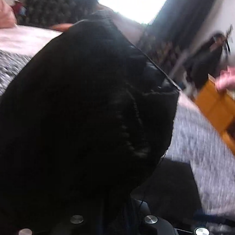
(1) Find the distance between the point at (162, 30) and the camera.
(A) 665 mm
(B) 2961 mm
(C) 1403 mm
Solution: (B) 2961 mm
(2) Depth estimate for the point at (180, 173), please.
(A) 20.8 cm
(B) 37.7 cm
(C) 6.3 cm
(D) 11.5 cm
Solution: (B) 37.7 cm
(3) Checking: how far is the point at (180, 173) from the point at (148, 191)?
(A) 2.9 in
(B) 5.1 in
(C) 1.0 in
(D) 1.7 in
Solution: (B) 5.1 in
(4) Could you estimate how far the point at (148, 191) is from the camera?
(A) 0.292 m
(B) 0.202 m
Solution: (A) 0.292 m
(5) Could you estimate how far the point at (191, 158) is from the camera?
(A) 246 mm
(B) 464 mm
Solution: (B) 464 mm
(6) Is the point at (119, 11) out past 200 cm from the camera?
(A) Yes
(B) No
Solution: (A) Yes
